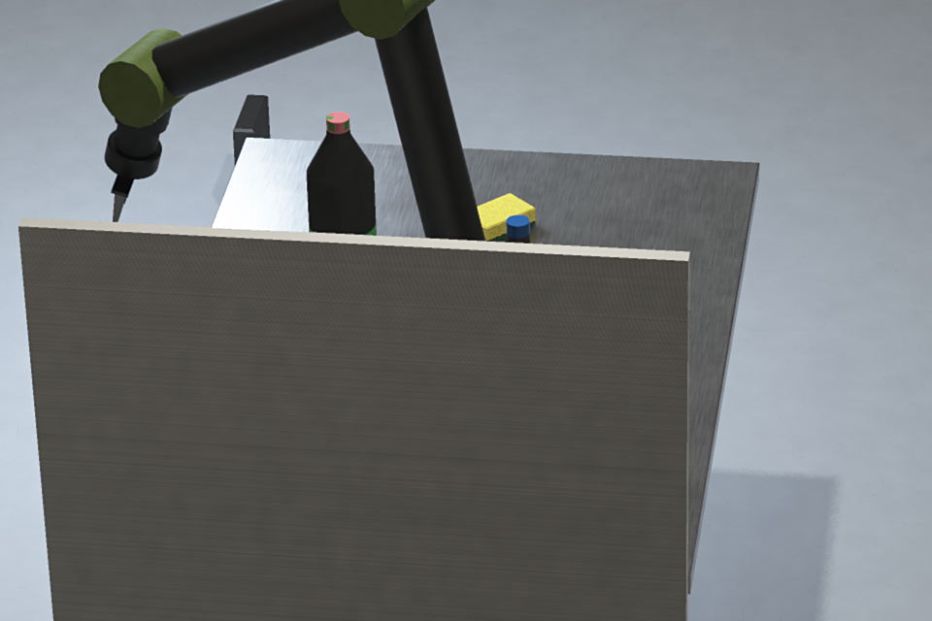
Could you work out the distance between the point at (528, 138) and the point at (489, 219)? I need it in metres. Measured point to point, the point at (528, 138) and the point at (489, 219) are 1.67 m apart.
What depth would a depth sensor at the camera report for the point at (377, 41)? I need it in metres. Relative to the camera, the point at (377, 41) sits at a depth of 5.10 m.
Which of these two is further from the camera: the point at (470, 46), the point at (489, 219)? In this photo, of the point at (470, 46) and the point at (489, 219), the more distant one is the point at (470, 46).
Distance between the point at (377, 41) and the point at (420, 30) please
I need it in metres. The 3D distance between the point at (377, 41) and the point at (420, 30) comes to 0.06 m.
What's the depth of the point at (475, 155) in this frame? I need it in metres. In camera coordinates, the point at (475, 155) has a depth of 5.93 m.
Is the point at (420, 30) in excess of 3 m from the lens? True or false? True.
